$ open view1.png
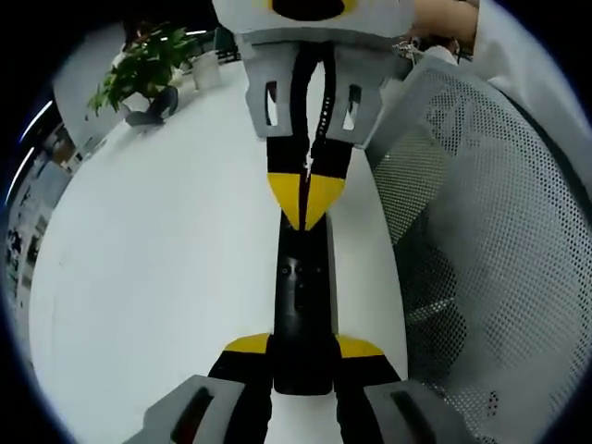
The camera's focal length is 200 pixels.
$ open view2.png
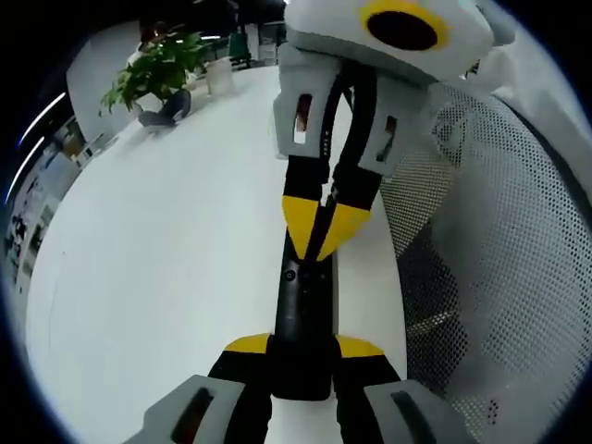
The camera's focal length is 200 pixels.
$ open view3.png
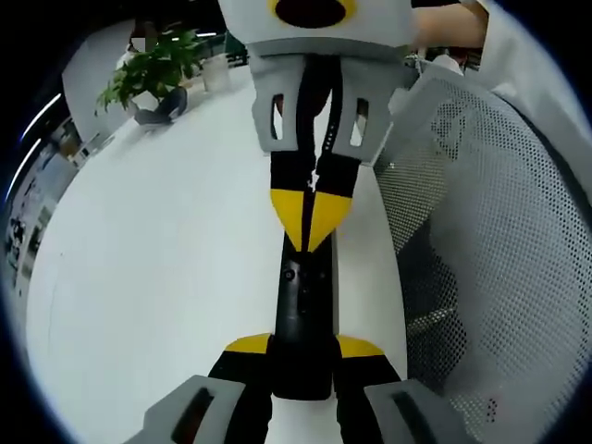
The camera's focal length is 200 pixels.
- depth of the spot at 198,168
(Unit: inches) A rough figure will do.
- 9 in
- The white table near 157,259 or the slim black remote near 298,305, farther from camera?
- the white table
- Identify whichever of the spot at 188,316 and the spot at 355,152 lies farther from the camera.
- the spot at 188,316
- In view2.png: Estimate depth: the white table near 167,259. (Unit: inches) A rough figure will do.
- 7 in
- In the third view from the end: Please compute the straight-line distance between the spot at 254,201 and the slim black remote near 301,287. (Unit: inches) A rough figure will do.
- 4 in
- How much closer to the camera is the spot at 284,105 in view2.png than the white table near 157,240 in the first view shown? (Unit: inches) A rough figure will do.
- 3 in
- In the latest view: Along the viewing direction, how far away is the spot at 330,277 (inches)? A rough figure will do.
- 6 in
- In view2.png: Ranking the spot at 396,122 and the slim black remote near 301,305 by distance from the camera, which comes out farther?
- the slim black remote near 301,305
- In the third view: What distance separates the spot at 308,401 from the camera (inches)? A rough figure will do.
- 4 in
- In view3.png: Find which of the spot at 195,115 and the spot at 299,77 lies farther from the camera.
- the spot at 195,115
